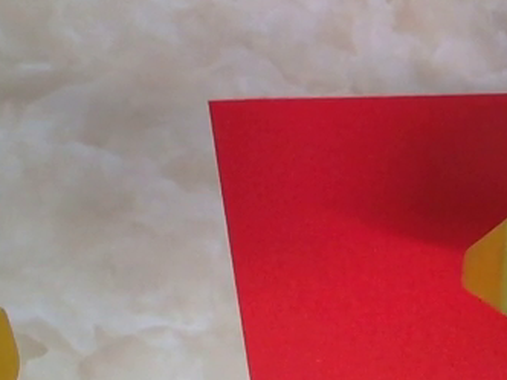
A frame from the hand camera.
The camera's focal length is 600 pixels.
**Question:** Test item: indicate whether the red paper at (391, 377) is located left or right of the gripper.
**Answer:** right

**Question:** At what distance from the camera does the red paper appear in cm? Number only.
**Answer:** 25.0

**Question:** What vertical offset, in the gripper frame, lies between the red paper and the gripper's approach axis in cm? Number only. Use signs: + is up.
**Answer:** -13.4

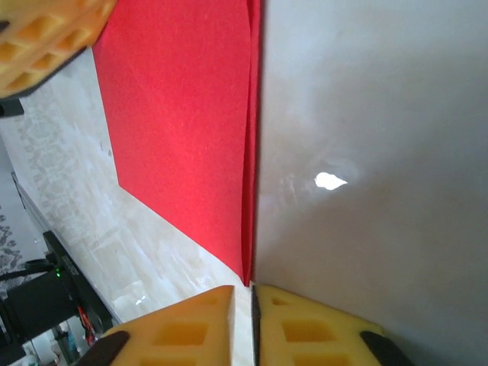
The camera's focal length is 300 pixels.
**Question:** Test item: indicate whether the red sheet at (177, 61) is located left or right of the gripper.
**Answer:** left

**Question:** At what distance from the camera does the red sheet appear in cm? Number only.
**Answer:** 8.5

**Question:** What vertical offset, in the gripper frame, lies between the red sheet and the gripper's approach axis in cm? Number only. Count up as positive.
**Answer:** +6.7

